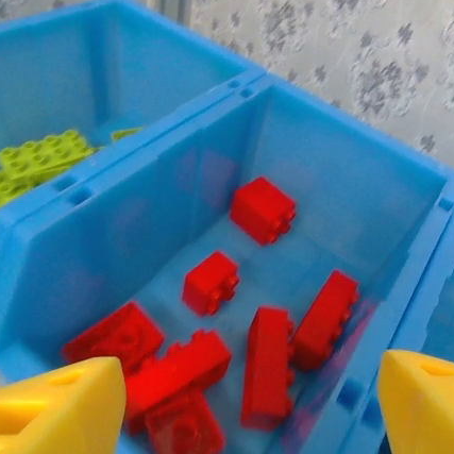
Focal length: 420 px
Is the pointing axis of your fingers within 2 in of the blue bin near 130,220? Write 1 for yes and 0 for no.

0

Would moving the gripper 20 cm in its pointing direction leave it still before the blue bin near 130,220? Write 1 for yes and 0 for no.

0

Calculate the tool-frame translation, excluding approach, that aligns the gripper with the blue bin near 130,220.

left 2.5 in, then down 1.1 in

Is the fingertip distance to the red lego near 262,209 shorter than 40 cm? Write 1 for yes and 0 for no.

1

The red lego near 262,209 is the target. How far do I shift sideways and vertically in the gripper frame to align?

right 0.5 in, then down 2.3 in

